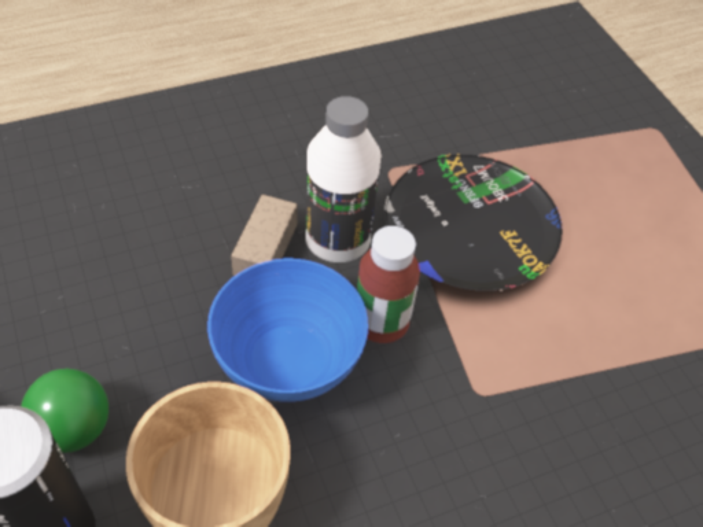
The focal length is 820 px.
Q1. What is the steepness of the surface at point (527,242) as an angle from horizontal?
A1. 0 degrees

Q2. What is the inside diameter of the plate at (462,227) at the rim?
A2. 0.153 m

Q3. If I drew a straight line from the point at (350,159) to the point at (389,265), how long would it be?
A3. 0.087 m

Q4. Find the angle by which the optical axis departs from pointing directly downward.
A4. 37 degrees

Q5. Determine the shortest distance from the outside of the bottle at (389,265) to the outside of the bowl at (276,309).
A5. 0.004 m

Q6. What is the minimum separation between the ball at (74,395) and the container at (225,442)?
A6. 0.034 m

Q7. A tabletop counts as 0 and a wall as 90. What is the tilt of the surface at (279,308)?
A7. 48 degrees

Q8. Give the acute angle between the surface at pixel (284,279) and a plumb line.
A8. 21 degrees

